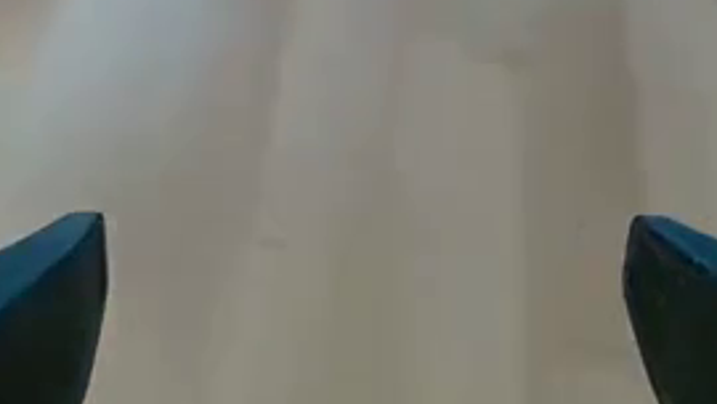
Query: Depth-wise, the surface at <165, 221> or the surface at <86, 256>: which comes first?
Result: The surface at <86, 256> is closest.
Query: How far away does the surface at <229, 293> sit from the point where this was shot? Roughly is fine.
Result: I'd estimate 11 in.
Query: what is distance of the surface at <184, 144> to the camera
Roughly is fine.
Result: I'd say 12 in.
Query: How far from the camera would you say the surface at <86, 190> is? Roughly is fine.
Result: 11 in from the camera.
